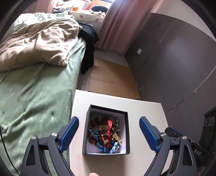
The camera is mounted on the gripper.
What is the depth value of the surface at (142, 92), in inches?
41.1 inches

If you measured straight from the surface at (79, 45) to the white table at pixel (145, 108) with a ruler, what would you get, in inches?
21.6 inches

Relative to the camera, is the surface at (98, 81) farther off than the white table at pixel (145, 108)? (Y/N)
Y

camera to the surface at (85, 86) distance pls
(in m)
0.853 meters

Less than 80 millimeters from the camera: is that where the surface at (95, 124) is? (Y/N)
N

